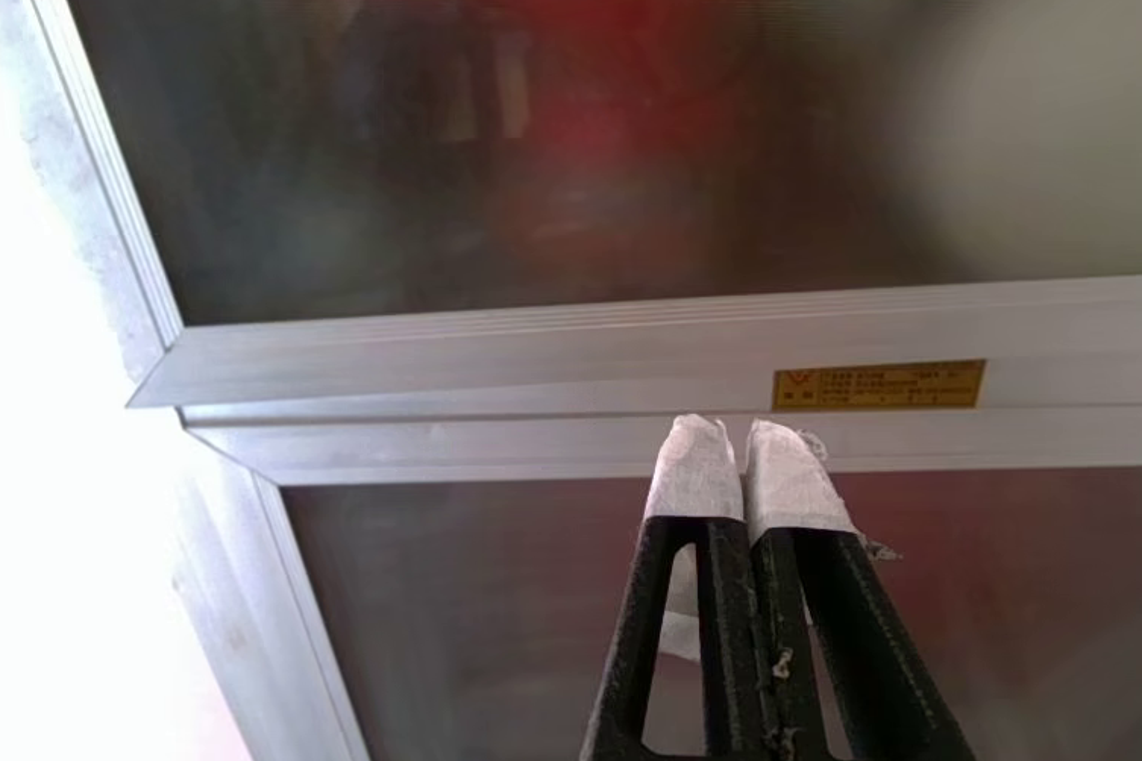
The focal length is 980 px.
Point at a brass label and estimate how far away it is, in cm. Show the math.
Position in the image: (878, 385)
Endpoints: (771, 395), (983, 383)
Size in the image = sqrt((983 - 771)^2 + (395 - 383)^2) = 212 px
Actual size ≈ 9.2 cm
Depth = focal length * actual size / size in the image = 980 * 9.2 / 212 = 42.5 cm
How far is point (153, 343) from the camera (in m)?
0.41
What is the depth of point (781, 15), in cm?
33.2
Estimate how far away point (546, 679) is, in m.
0.55
